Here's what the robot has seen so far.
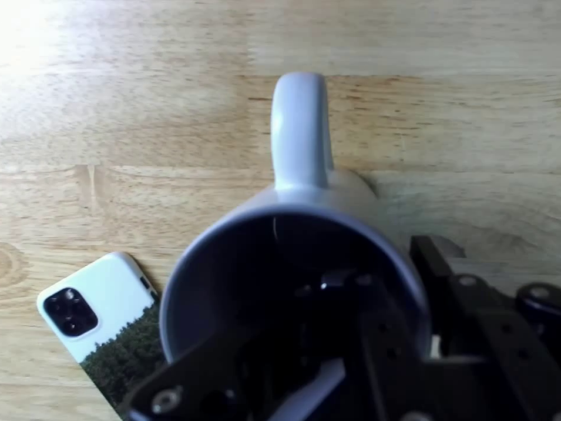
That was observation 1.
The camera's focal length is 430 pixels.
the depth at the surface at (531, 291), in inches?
4.6 inches
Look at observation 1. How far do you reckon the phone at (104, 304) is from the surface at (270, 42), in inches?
7.5 inches
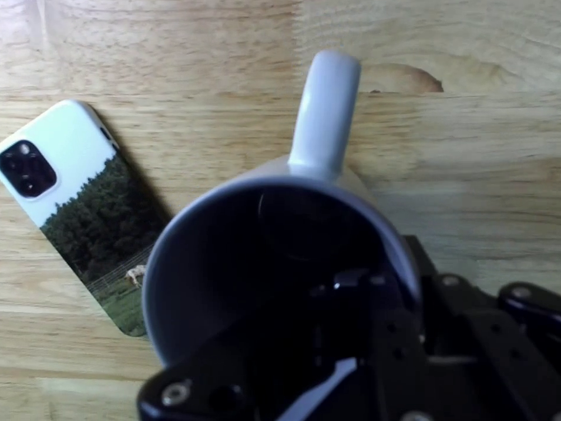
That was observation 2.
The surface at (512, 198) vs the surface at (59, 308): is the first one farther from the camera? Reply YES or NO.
NO
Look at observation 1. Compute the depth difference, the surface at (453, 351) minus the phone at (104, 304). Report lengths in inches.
-6.3 inches
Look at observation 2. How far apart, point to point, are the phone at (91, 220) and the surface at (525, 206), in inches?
10.4 inches
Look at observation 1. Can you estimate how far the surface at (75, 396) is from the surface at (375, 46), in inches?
12.1 inches
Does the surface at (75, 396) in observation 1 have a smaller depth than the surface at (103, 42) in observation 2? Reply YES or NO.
NO
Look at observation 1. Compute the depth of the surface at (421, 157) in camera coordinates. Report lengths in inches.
9.2 inches
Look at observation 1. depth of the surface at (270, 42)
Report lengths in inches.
9.1 inches
